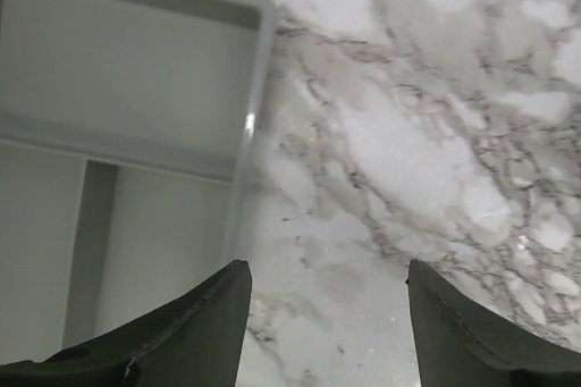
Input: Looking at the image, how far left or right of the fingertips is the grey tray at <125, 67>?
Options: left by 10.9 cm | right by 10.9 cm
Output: left by 10.9 cm
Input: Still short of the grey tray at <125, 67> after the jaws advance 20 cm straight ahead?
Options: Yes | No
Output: No
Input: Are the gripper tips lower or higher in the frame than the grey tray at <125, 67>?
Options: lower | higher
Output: lower
